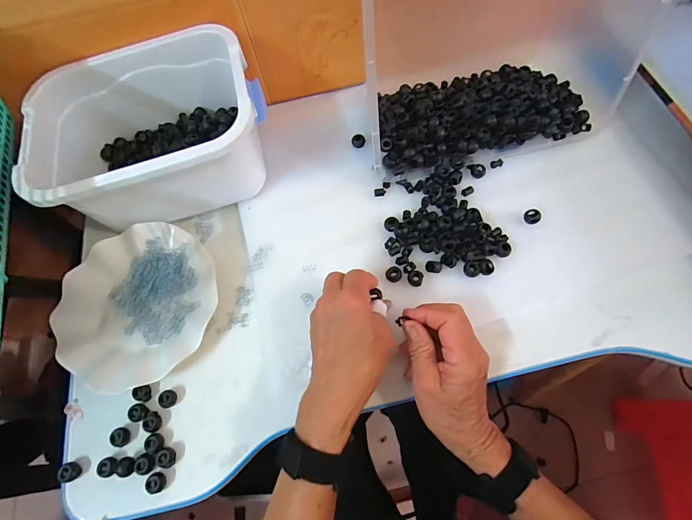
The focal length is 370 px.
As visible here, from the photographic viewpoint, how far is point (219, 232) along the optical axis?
471 millimetres

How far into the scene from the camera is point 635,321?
389 mm

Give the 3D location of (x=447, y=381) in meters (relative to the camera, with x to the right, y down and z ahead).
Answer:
(0.087, 0.104, 0.318)

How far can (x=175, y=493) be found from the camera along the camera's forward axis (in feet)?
1.162

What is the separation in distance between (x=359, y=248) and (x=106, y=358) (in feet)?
0.995

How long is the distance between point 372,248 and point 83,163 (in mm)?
398

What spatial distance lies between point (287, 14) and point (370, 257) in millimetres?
321

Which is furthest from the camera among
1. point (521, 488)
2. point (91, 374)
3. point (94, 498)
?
point (91, 374)

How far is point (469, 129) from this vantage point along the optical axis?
1.502 feet

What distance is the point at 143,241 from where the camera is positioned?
44.7cm

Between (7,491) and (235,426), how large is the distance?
45.4cm

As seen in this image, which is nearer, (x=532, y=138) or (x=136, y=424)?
(x=136, y=424)

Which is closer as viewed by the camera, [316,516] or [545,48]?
[316,516]

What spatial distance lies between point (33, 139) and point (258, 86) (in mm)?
255

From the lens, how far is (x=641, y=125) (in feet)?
1.644

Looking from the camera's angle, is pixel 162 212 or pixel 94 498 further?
pixel 162 212

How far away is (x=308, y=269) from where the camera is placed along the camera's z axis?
427 millimetres

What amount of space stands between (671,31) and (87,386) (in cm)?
86.1

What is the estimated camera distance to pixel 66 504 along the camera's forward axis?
36.0 cm

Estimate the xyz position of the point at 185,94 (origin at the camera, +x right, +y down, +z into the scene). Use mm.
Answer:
(-213, -219, 491)

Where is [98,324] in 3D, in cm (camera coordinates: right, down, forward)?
(-28.3, 7.3, 42.2)

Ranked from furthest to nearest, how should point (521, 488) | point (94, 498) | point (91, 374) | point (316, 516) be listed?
point (91, 374) → point (94, 498) → point (521, 488) → point (316, 516)

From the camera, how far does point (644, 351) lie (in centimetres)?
37.4
